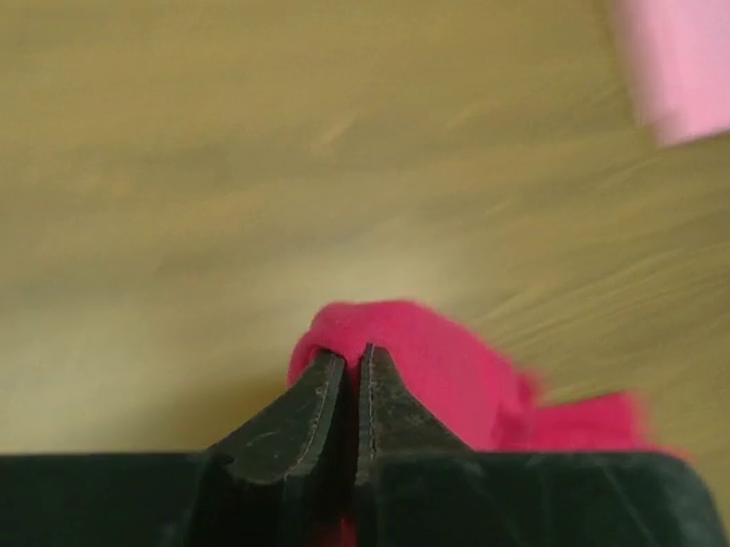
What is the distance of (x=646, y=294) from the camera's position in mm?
469

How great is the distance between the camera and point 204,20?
38.8cm

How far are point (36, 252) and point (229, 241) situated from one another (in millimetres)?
112

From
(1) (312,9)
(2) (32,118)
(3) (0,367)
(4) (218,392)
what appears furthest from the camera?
(1) (312,9)

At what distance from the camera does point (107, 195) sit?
0.34 metres

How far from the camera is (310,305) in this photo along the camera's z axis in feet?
1.22

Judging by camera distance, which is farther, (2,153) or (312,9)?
(312,9)

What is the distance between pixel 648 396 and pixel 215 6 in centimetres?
45.9

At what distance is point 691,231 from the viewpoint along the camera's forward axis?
0.50 metres

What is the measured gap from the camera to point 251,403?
34.6 centimetres

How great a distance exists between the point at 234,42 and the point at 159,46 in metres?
0.05

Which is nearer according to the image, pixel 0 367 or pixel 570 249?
pixel 0 367

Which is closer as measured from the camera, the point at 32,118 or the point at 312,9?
the point at 32,118

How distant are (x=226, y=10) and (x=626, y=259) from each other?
380mm

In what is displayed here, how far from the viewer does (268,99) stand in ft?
1.28

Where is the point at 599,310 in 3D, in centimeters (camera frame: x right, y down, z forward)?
(19.7, 3.2, 44.9)

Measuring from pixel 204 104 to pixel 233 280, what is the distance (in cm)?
12.3

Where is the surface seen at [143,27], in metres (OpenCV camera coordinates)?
(-0.149, -0.166, 0.374)

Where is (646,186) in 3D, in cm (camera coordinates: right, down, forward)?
(25.9, -8.0, 49.3)

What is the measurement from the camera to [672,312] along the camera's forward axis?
47.4cm

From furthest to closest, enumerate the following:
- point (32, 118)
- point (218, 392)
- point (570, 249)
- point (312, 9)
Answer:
1. point (570, 249)
2. point (312, 9)
3. point (32, 118)
4. point (218, 392)

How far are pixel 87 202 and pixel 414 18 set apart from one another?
0.946 feet

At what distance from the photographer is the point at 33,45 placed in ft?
1.14
